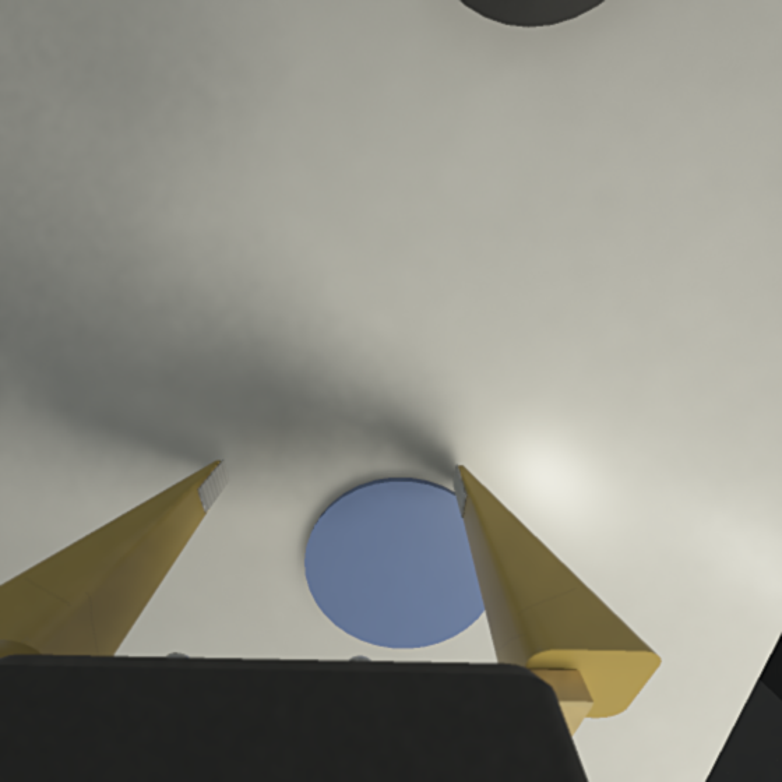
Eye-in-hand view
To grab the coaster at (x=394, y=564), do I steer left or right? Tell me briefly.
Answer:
The answer is right.
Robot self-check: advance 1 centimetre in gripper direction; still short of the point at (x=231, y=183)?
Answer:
yes
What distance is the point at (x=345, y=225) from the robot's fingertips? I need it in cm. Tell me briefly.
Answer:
Roughly 10 centimetres.
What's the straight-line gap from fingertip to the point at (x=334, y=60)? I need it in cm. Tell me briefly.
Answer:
It's 16 centimetres.
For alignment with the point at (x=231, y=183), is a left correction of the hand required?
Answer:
yes
